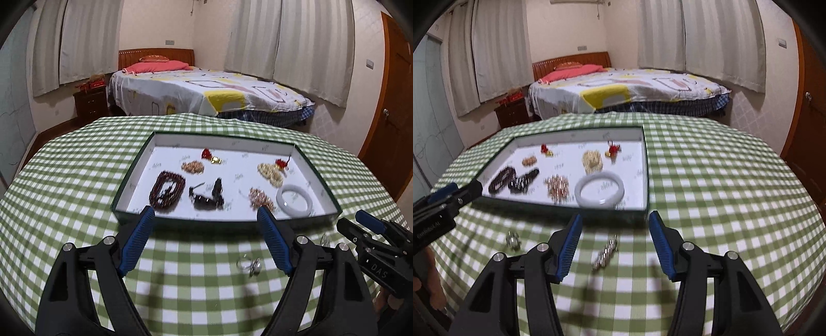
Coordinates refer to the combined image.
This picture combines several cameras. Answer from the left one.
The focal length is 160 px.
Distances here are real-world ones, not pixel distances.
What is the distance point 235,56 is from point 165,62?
37.15 inches

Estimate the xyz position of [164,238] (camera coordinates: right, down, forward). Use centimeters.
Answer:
(-5.0, 8.5, 17.0)

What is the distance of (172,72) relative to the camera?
1514 mm

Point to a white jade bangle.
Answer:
(294, 202)

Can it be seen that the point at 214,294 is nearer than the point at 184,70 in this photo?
Yes

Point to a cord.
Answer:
[207, 198]

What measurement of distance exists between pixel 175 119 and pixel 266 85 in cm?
111.6

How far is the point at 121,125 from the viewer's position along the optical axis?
0.40 meters

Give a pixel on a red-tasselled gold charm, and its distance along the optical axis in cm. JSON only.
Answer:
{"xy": [210, 156], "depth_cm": 30.4}

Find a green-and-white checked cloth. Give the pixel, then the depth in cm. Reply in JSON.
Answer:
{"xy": [76, 181], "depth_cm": 22.1}

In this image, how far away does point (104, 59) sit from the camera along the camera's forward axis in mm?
1448

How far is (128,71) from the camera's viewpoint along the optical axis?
158.0cm

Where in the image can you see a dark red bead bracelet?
(167, 190)

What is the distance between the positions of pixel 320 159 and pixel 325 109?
4.492 ft

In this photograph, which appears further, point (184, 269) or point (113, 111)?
point (113, 111)

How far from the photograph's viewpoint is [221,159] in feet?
1.01

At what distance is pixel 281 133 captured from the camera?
1.691ft

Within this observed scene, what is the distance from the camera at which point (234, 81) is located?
1030mm

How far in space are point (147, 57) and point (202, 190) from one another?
7.446ft

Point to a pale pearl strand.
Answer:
(270,171)

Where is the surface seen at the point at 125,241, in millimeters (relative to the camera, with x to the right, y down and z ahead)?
(-43, 40, 70)

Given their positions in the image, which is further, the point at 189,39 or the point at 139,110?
the point at 189,39

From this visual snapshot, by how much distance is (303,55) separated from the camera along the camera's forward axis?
107.9 centimetres
